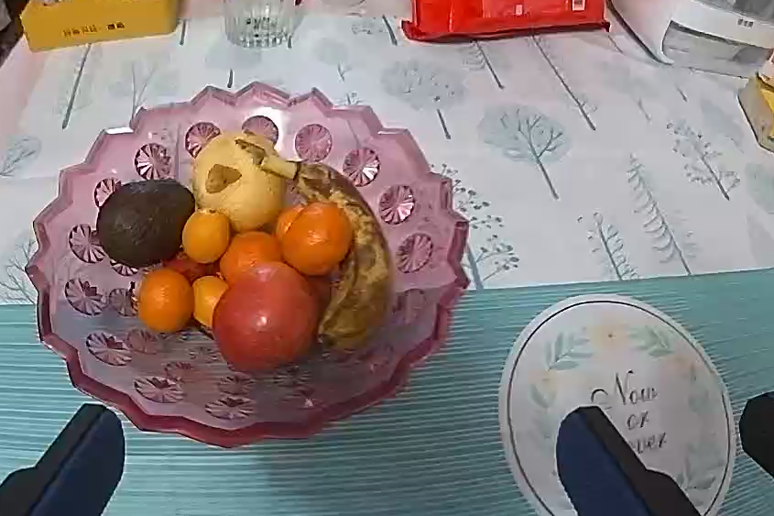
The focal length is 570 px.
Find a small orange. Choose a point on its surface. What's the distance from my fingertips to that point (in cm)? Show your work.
Where the fingertips would meet: at (333, 405), depth ≈ 13.1 cm
Small orange: at (166, 295), depth ≈ 33.8 cm
Forward = object depth - fingertip depth = 33.8 - 13.1 = 20.7 cm
Right of the fingertips ≈ -10.3 cm
Down from the fingertips ≈ -1.2 cm
Straight-line distance = √(forward² + right² + down²) = √(20.7² + (-10.3)² + (-1.2)²) = 23.2 cm
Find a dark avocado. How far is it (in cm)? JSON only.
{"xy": [141, 221], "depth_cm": 33.9}
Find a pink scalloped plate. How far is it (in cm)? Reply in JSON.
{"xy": [177, 382], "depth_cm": 31.6}
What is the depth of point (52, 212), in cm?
34.6
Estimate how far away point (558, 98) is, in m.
0.561
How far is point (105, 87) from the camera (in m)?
0.526
